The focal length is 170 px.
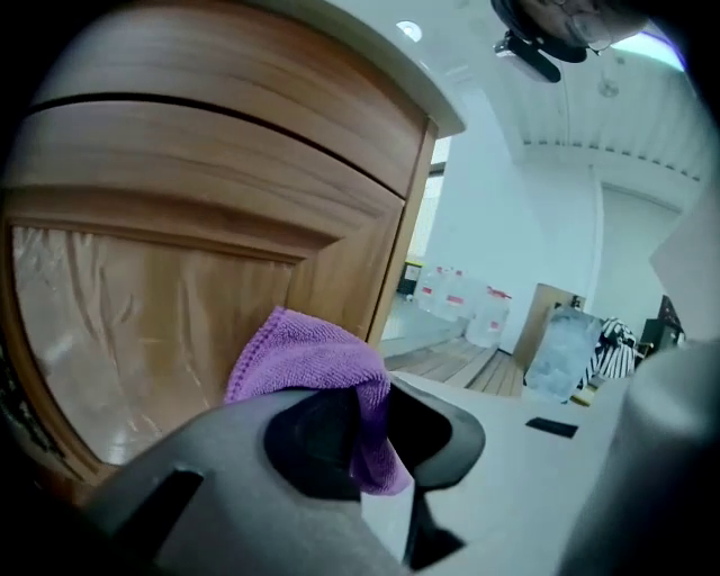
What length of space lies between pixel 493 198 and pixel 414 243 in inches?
66.44

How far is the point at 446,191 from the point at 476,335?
2453mm

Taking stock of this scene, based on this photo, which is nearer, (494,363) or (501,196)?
(494,363)

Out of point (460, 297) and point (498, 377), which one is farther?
point (460, 297)

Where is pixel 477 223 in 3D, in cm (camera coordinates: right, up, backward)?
(162.7, 95.7, -215.9)

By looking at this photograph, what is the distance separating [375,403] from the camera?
2.82 inches

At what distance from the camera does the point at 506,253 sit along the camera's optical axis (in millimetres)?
1843

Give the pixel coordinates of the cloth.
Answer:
(315,354)

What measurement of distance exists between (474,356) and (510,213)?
80.37 inches

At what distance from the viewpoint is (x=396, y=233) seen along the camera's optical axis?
0.098 m

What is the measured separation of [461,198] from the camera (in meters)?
2.355

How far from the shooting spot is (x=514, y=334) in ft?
5.420

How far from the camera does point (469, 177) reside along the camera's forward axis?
2.238 metres

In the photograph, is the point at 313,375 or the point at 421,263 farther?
the point at 421,263

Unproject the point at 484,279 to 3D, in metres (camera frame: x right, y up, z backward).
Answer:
(1.594, 0.119, -2.046)

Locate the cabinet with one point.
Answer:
[170,224]

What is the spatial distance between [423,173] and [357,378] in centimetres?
12.4

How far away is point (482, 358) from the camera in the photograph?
3.555 ft

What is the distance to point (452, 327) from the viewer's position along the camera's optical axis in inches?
53.57
